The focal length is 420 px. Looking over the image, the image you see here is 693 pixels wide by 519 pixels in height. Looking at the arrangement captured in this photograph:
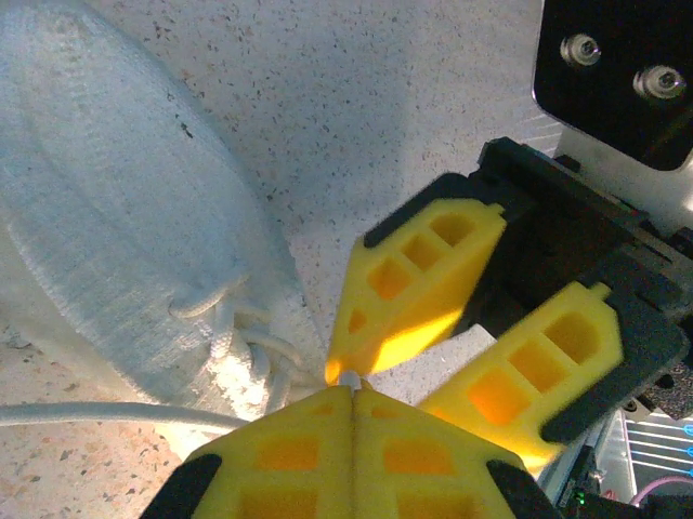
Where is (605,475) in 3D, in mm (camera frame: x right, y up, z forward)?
(370, -309, 595)

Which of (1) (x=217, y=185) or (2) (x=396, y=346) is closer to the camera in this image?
(2) (x=396, y=346)

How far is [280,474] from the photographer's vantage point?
2.34 inches

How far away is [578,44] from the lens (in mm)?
98

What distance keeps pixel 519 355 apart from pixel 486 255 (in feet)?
0.113

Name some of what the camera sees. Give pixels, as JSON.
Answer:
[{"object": "thin white lace", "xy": [107, 414]}]

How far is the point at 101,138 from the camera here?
125mm

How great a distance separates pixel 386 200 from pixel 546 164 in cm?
14.2

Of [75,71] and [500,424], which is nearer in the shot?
[500,424]

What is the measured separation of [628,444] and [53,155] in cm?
85.4

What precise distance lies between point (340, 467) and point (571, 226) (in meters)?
0.102

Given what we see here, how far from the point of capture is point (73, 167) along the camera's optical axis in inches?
4.63

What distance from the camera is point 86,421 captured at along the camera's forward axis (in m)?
0.137

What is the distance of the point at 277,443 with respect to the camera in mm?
70

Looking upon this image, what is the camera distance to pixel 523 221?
12.7 centimetres

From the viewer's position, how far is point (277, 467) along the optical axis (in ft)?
0.226

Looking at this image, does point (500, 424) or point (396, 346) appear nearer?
point (500, 424)

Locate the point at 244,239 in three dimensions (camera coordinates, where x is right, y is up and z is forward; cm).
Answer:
(-3.6, 0.7, 14.9)
